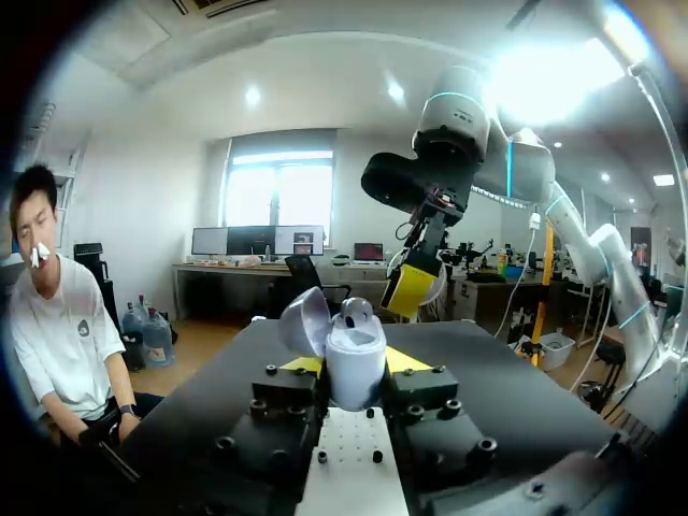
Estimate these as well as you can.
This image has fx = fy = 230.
Question: closer one? the earbud located at (x=358, y=311) / the spot at (x=187, y=184)
Answer: the earbud located at (x=358, y=311)

Question: Please verify whether the lens is less than 200 mm from the case located at (x=354, y=364). Yes or no?
Answer: yes

Question: The spot at (x=464, y=331) and the spot at (x=443, y=96): which is further from the camera?
Answer: the spot at (x=464, y=331)

Question: Estimate how far from the lens the spot at (x=191, y=134) is.
Answer: 2082 mm

Question: Let me check the distance from the spot at (x=187, y=184) to the earbud located at (x=358, y=311).
Answer: 3239 mm

Question: How far into the scene is the spot at (x=511, y=343), counting from the camera?
Answer: 1396 mm

